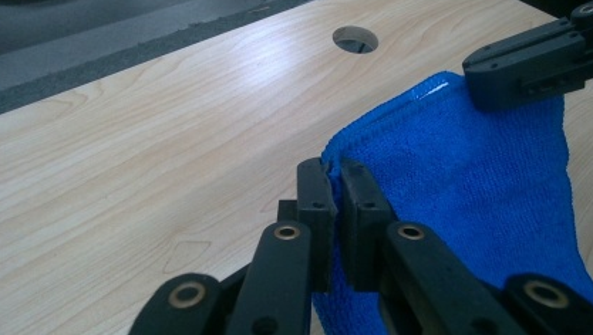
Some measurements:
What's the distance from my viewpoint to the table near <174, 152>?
230mm.
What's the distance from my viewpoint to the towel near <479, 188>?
141mm.
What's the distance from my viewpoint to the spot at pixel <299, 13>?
349mm.
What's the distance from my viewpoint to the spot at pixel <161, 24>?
1286mm.
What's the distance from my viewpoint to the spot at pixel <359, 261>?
78mm.
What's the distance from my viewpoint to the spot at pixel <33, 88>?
1046mm.
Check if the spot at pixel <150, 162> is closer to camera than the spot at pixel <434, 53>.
Yes.
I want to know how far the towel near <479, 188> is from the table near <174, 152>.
198mm.
